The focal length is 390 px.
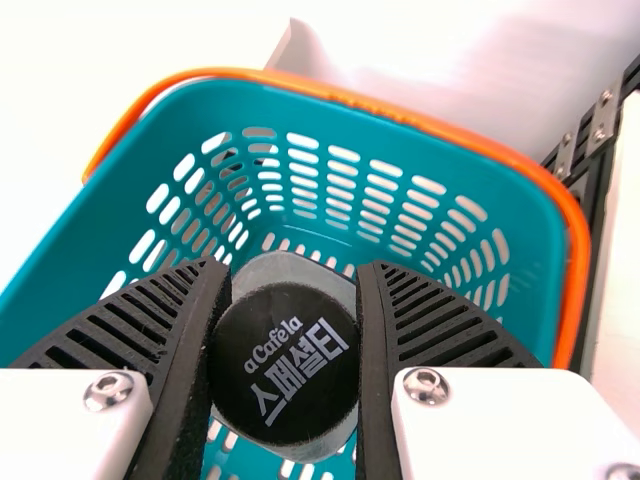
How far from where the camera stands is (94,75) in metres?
0.487

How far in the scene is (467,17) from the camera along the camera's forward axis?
48.9 centimetres

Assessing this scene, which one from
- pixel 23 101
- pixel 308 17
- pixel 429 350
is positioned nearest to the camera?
pixel 429 350

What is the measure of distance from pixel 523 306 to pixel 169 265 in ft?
0.818

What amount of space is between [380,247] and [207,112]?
0.208 meters

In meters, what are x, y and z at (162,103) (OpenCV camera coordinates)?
(-0.099, -0.082, 0.244)

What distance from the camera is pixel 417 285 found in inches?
4.15

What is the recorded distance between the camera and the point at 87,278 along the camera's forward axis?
0.234m

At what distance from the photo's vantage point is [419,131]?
0.830ft

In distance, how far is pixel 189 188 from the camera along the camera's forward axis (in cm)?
29.7

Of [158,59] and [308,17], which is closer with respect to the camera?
[158,59]

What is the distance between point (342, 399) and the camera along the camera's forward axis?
94 millimetres

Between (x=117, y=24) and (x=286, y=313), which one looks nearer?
(x=286, y=313)

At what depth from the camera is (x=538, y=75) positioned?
20.59 inches

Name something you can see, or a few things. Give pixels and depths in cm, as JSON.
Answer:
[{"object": "teal basket", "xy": [104, 199], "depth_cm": 22.5}]

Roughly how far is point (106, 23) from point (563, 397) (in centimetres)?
64.5

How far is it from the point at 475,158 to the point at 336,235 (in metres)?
0.191

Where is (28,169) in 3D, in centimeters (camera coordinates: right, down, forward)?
(-32.8, -7.2, 43.4)
